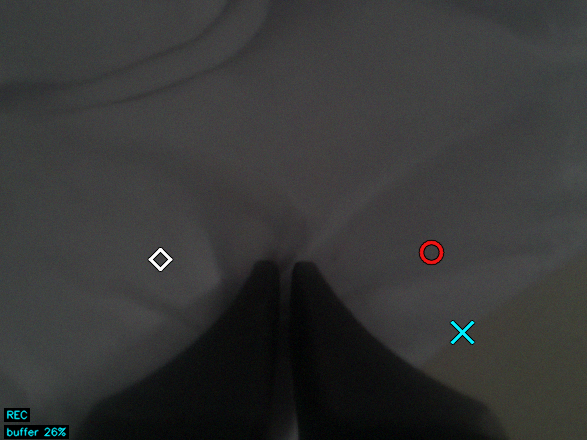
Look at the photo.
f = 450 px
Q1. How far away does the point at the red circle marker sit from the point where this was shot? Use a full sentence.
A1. The range from the camera to the point at the red circle marker is 13.7 centimetres.

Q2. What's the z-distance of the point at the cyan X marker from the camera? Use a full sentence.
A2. The estimated depth of the point at the cyan X marker from the camera is 13.3 centimetres.

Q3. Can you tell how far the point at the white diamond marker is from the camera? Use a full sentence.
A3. The distance from the camera to the point at the white diamond marker is 12.4 centimetres.

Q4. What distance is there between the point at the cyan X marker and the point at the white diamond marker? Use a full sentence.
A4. In the real scene, the point at the cyan X marker and the point at the white diamond marker are separated by 8.9 centimetres, point to point.

